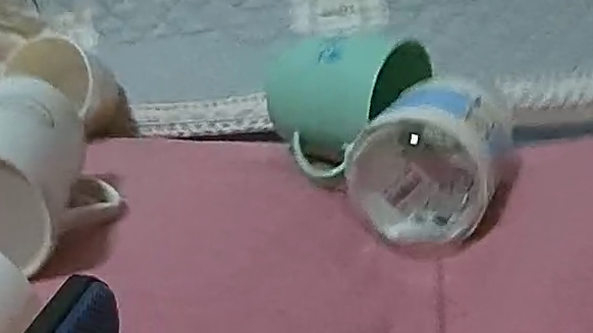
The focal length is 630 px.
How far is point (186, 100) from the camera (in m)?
0.538
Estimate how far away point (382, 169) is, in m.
0.347
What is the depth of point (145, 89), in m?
0.550
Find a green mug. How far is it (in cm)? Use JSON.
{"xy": [342, 94], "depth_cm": 39.1}
